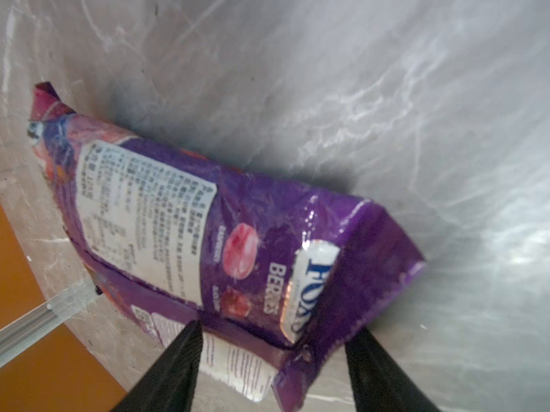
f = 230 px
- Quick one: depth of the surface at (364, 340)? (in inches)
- 3.3 in, roughly.
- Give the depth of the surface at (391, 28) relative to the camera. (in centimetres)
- 5.3 cm from the camera.
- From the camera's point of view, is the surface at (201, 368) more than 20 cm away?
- no
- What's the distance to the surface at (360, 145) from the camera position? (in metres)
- Roughly 0.067 m.
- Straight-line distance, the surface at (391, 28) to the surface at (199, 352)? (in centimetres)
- ~11.6 cm
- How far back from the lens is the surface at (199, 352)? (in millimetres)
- I'd say 92 mm.
